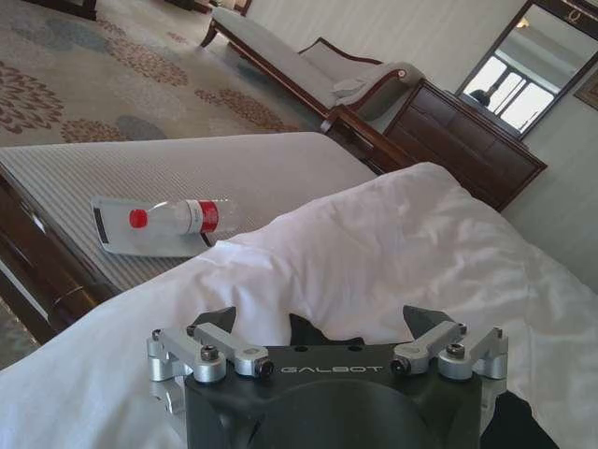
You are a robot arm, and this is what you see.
sensor-to-pixel (197, 49) distance ... 3.30 metres.
sensor-to-pixel (384, 72) distance ... 2.80 metres.
sensor-to-pixel (187, 125) distance ... 2.07 metres.
